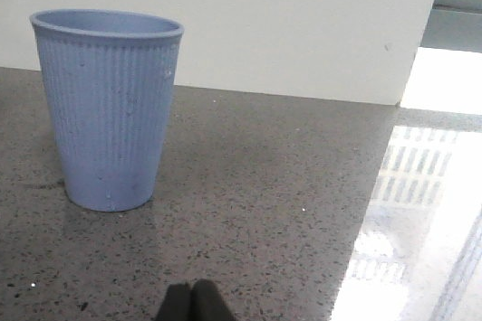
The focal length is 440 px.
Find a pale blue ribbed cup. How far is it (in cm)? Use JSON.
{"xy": [108, 61], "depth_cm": 21.9}
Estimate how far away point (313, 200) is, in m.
0.314
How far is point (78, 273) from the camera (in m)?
0.222
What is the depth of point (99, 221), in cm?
26.4
